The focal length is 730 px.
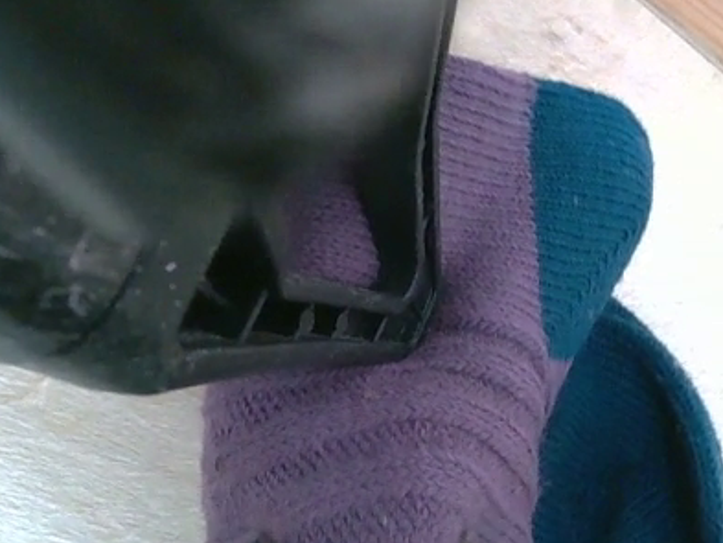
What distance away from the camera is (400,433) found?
84 mm

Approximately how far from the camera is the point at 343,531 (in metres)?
0.076

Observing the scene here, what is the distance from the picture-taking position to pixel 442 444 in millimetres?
84

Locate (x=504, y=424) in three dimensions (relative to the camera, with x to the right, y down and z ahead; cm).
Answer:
(1.9, 2.0, 9.5)

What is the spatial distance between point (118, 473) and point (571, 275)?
85 mm

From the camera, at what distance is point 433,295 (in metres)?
0.103

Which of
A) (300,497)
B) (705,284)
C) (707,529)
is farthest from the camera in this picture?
(705,284)

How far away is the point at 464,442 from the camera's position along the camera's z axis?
0.086 m

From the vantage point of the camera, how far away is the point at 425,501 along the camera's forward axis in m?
0.078

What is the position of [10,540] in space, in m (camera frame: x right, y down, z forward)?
(-0.059, 0.045, 0.118)

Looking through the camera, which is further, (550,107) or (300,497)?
(550,107)

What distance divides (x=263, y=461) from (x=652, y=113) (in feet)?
0.447

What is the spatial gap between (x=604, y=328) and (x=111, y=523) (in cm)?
9.5

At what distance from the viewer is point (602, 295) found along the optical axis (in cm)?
12.3

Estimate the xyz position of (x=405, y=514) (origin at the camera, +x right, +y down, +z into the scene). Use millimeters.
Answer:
(5, 26, 76)

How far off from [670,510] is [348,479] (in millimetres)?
63

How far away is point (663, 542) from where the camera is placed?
0.111 m

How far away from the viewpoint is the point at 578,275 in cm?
11.9

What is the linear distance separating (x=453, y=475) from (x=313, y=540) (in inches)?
0.69

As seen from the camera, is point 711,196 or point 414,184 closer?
point 414,184

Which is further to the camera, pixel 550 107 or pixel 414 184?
pixel 550 107

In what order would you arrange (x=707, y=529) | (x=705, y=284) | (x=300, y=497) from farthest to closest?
(x=705, y=284) → (x=707, y=529) → (x=300, y=497)
